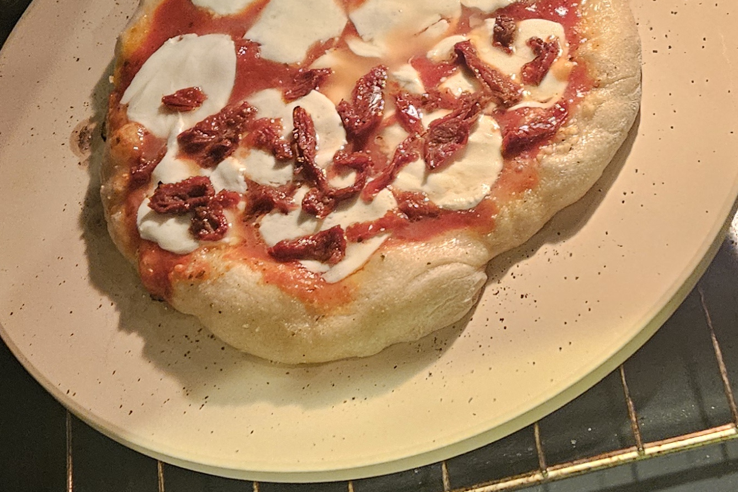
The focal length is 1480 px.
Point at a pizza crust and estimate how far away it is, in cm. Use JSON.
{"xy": [405, 260], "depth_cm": 57.9}
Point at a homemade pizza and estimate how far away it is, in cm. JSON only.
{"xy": [361, 114], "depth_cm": 61.5}
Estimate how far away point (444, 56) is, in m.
0.633
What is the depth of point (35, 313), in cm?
61.8
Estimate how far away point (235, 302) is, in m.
0.583
